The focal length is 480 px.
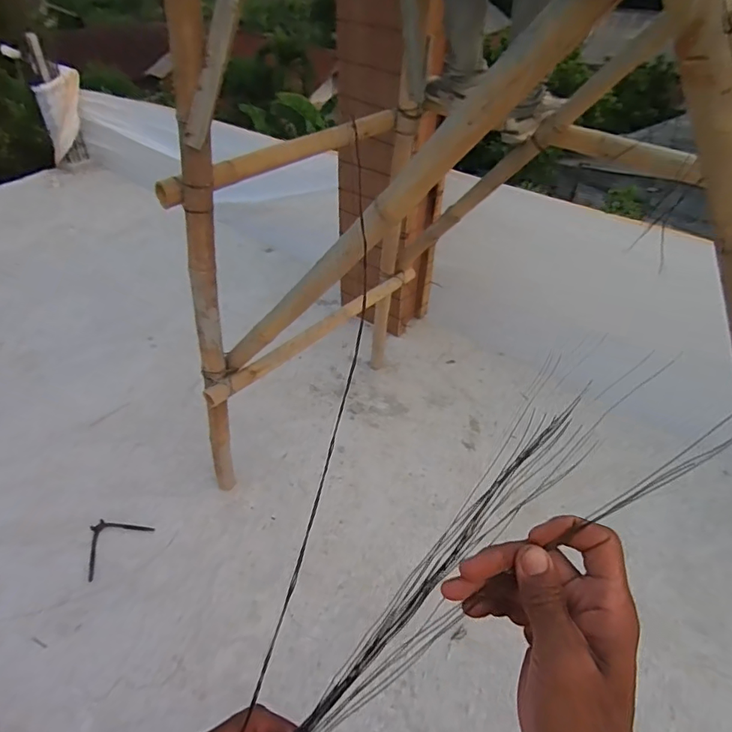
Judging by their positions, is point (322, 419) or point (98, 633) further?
point (322, 419)

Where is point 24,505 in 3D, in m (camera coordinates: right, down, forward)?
(-1.188, 0.486, 1.656)

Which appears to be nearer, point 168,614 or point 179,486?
point 168,614

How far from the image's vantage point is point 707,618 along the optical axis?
4.893 ft

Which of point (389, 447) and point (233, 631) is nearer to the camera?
point (233, 631)

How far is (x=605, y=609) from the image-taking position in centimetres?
26.9

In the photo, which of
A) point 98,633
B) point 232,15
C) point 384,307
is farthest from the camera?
point 384,307

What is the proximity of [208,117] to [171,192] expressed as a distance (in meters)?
0.20

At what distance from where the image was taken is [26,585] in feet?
4.86

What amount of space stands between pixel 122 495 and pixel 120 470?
0.11 m

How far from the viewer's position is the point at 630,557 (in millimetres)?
1701

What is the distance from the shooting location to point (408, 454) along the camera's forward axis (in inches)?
70.77

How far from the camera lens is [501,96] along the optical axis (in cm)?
62.8

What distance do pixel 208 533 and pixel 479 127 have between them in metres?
1.50

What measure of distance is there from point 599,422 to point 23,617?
2.07 m

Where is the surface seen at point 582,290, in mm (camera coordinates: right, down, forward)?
(982, -341, 2152)

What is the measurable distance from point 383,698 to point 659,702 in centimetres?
83.2

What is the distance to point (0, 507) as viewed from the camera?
1.63 meters

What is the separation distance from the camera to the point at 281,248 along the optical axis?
2.76m

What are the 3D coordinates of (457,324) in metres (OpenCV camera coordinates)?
(0.479, -0.215, 2.491)

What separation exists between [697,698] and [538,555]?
5.211 feet

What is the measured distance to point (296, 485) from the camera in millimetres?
1840

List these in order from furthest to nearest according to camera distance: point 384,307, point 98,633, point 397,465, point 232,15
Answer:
point 384,307, point 397,465, point 98,633, point 232,15
